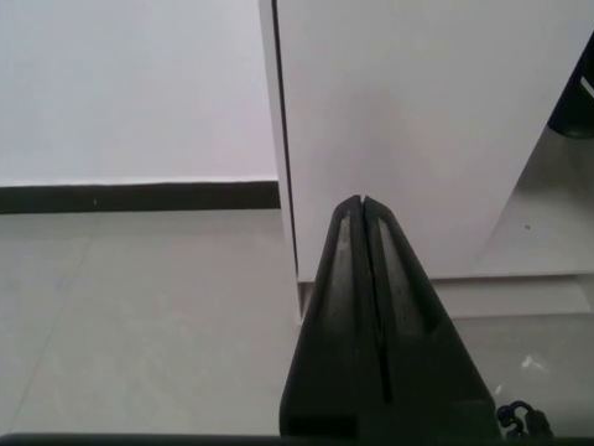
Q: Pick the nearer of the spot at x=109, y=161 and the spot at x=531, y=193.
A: spot at x=531, y=193
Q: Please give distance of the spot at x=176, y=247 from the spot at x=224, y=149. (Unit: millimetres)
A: 180
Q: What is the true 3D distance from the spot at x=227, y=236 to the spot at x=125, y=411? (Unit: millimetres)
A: 290
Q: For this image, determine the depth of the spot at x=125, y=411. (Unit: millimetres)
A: 530
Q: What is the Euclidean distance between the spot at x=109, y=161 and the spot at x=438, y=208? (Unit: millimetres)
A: 518
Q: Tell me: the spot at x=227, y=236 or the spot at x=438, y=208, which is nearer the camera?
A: spot at x=438, y=208
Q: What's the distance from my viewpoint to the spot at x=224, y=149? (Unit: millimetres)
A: 641
